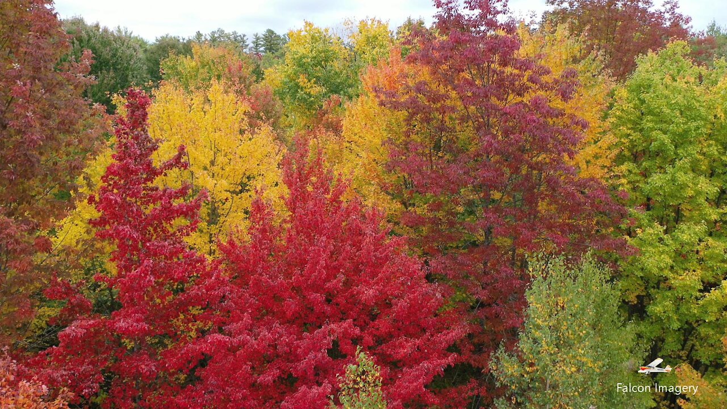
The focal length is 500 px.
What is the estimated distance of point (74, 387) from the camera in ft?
38.5

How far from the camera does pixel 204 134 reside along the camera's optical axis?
1823 cm

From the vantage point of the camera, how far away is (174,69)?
4403 centimetres

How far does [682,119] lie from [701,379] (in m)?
10.4

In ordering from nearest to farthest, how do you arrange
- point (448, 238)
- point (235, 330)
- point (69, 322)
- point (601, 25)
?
point (235, 330)
point (69, 322)
point (448, 238)
point (601, 25)

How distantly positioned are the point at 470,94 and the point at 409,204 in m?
6.30

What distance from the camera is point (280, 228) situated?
15398 millimetres

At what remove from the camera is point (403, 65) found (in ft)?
71.5

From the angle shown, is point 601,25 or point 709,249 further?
point 601,25

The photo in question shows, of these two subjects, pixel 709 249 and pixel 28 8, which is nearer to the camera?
pixel 28 8

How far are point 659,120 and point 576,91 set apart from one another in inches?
268

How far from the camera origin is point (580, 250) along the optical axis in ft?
55.7

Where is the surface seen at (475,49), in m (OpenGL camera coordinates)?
(3.46, 4.80, -15.44)

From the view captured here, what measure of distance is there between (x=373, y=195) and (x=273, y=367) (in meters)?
10.0

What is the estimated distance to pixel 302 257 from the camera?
13.3m

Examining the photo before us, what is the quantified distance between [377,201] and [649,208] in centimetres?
1340

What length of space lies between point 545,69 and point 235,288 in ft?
37.2

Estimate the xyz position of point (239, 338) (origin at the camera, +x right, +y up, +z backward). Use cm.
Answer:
(-271, -294, -1090)

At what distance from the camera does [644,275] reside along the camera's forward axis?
22391 millimetres

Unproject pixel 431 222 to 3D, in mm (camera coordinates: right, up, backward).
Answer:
(2369, -625, -17391)

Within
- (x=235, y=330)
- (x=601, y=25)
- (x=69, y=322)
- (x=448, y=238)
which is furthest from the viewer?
(x=601, y=25)

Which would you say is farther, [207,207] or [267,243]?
[207,207]

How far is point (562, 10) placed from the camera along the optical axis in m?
34.1
